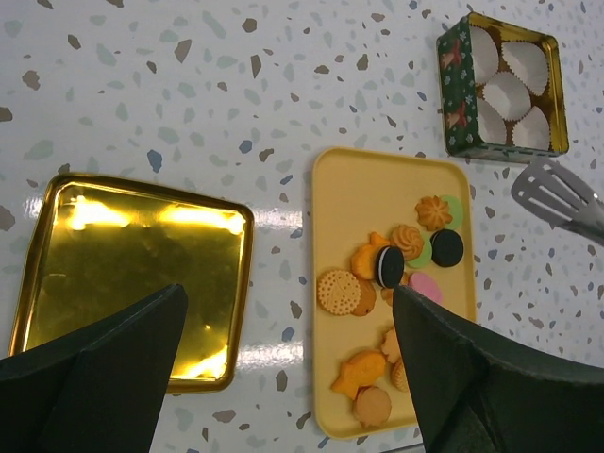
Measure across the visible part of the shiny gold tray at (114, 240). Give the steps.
Real size ≈ 18.2 cm
Edges: (26, 261), (243, 304)
Apparent size = √((243 - 26)² + (304 - 261)²) = 221 px
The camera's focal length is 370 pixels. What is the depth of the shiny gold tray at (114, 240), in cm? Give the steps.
Distance = focal length × real size / apparent size = 370 × 18.2 / 221 = 30.5 cm
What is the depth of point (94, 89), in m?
0.327
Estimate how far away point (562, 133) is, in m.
0.503
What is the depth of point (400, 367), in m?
0.392
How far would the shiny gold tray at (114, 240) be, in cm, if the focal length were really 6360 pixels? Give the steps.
Distance = focal length × real size / apparent size = 6360 × 18.2 / 221 = 523.8 cm
